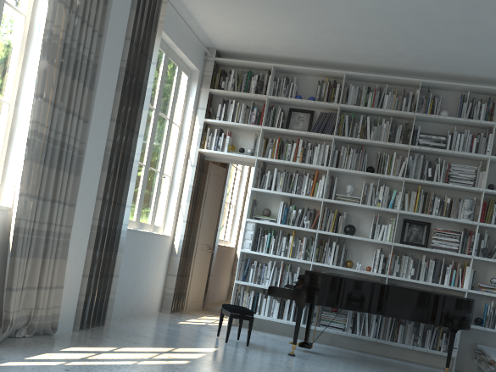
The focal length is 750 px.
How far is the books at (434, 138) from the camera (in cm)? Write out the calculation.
Edges: (418, 138), (446, 139)
True size ≈ 31.7 cm
Apparent size = sqrt((446 - 418)^2 + (139 - 138)^2) = 28 px
Distance = focal length * true size / apparent size = 750 * 31.7 / 28 = 849.1 cm
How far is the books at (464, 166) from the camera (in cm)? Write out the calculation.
Edges: (450, 165), (477, 168)
True size ≈ 29.8 cm
Apparent size = sqrt((477 - 450)^2 + (168 - 165)^2) = 27 px
Distance = focal length * true size / apparent size = 750 * 29.8 / 27 = 827.8 cm
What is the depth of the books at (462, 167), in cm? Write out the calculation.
Edges: (450, 166), (478, 169)
True size ≈ 31.1 cm
Apparent size = sqrt((478 - 450)^2 + (169 - 166)^2) = 28 px
Distance = focal length * true size / apparent size = 750 * 31.1 / 28 = 833.0 cm
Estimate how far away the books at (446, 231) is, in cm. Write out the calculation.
Edges: (434, 230), (462, 233)
True size ≈ 31.3 cm
Apparent size = sqrt((462 - 434)^2 + (233 - 230)^2) = 28 px
Distance = focal length * true size / apparent size = 750 * 31.3 / 28 = 838.4 cm
